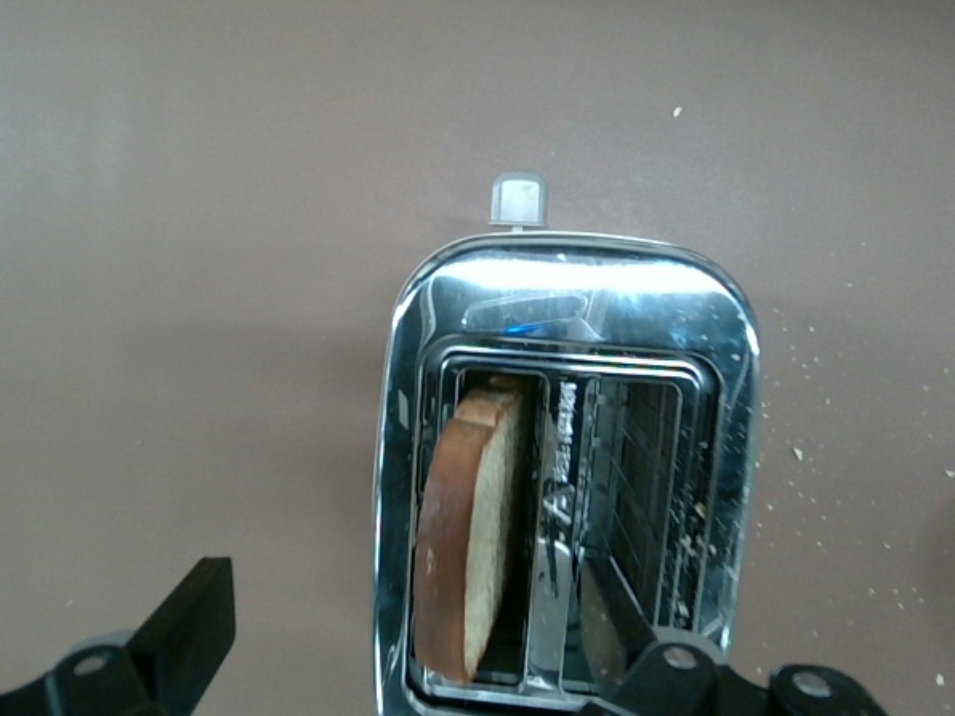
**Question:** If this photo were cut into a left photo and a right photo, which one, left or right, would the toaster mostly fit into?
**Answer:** right

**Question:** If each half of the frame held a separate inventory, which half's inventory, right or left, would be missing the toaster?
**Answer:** left

